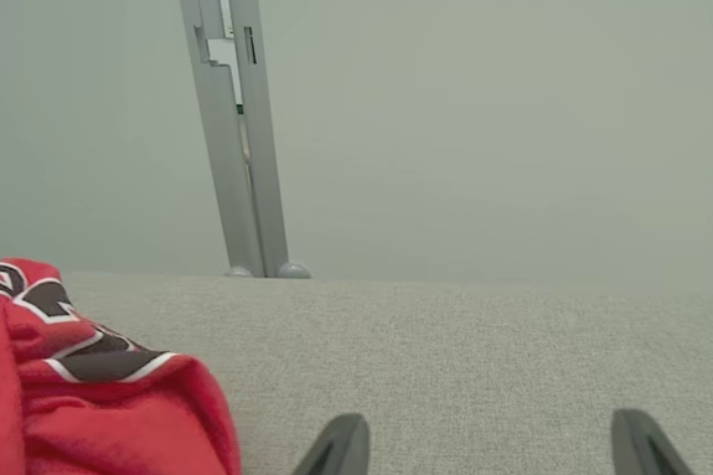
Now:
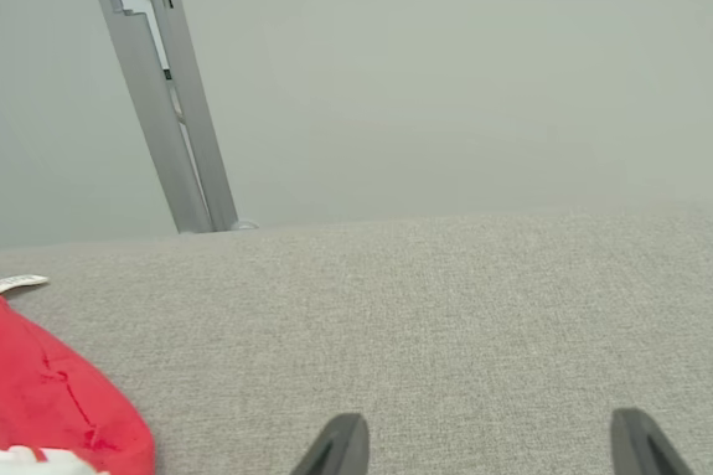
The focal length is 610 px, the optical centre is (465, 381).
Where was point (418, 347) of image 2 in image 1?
[458, 417]
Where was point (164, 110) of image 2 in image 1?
[233, 150]
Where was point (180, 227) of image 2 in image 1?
[238, 268]
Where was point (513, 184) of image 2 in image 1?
[553, 255]
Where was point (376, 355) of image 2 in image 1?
[418, 420]
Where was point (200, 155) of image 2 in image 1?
[260, 199]
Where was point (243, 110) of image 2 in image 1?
[306, 163]
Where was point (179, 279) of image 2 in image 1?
[238, 324]
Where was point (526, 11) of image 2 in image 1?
[582, 99]
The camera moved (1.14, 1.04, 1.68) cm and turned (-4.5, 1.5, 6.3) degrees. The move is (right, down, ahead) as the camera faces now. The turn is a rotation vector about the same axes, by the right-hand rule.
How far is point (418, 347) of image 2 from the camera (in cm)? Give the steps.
In image 1: (458, 417)
Lens distortion: small
Without the rotation = (458, 417) rotated by (4.5, -1.5, -6.3) degrees = (443, 371)
Disparity in x = 443 − 418 = 25 px
Pixels from centre = 443 − 465 = -22 px
Depth = (focal length × move right − pixels from centre × move ahead) / disparity = (610 × 1.14 − (-22) × 1.68) / 25 = (695.4 − (-36.96)) / 25 = 732.36 / 25 = 29.3 cm
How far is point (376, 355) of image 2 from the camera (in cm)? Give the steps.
In image 1: (418, 420)
Lens distortion: small
Without the rotation = (418, 420) rotated by (4.5, -1.5, -6.3) degrees = (404, 378)
Disparity in x = 404 − 376 = 28 px
Pixels from centre = 404 − 465 = -61 px
Depth = (focal length × move right − pixels from centre × move ahead) / disparity = (610 × 1.14 − (-61) × 1.68) / 28 = (695.4 − (-102.48)) / 28 = 797.88 / 28 = 28.5 cm
